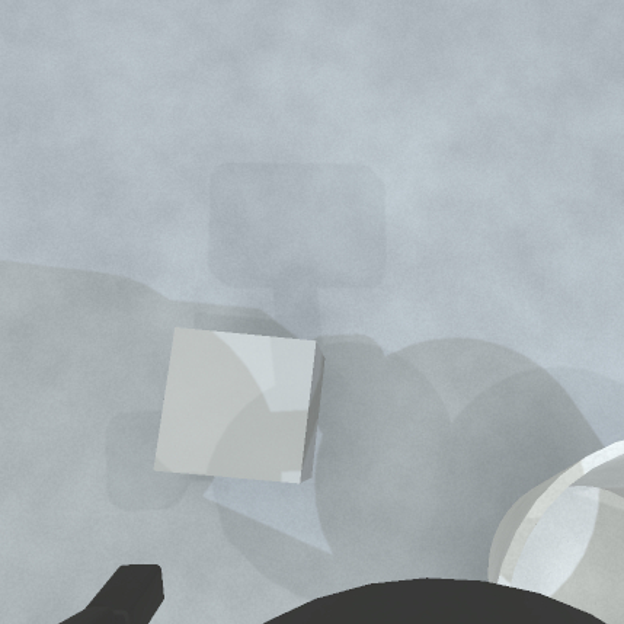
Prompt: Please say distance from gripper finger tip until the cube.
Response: 3.3 in

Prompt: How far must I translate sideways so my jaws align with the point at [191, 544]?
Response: 3.0 in to the left

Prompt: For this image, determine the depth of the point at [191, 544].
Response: 9.1 in

